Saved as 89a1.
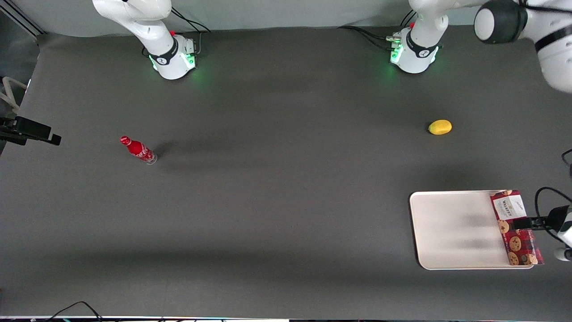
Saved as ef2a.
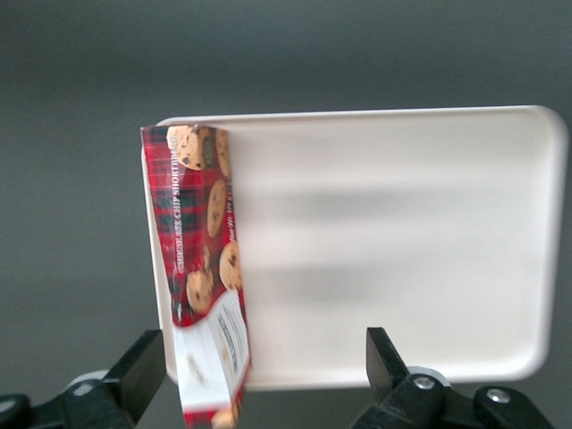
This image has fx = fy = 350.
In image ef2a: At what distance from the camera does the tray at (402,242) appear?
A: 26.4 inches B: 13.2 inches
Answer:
B: 13.2 inches
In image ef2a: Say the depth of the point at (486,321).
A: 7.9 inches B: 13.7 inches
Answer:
B: 13.7 inches
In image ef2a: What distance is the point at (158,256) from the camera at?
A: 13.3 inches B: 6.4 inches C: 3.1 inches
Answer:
A: 13.3 inches
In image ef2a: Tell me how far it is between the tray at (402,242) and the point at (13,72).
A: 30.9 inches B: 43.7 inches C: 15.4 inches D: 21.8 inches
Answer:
C: 15.4 inches
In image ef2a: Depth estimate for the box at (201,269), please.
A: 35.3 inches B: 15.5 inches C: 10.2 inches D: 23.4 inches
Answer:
C: 10.2 inches
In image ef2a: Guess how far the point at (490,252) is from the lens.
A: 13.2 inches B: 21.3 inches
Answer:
A: 13.2 inches
